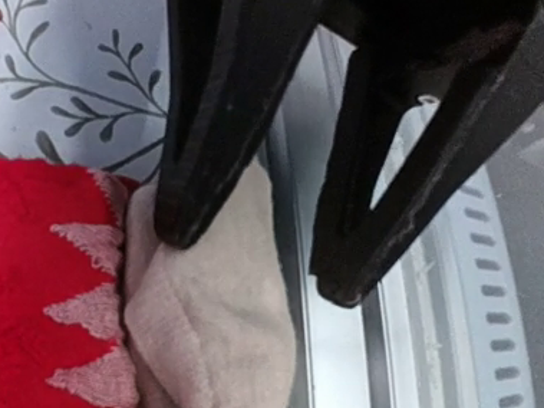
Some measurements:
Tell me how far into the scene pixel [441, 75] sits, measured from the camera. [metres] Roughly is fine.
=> 0.11 m.
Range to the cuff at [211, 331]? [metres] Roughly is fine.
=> 0.08 m.
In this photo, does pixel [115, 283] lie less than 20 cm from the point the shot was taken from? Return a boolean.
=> True
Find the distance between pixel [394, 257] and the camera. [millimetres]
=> 99 mm.
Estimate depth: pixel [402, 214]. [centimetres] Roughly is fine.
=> 10 cm.
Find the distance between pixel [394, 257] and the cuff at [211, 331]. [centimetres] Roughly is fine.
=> 4 cm.
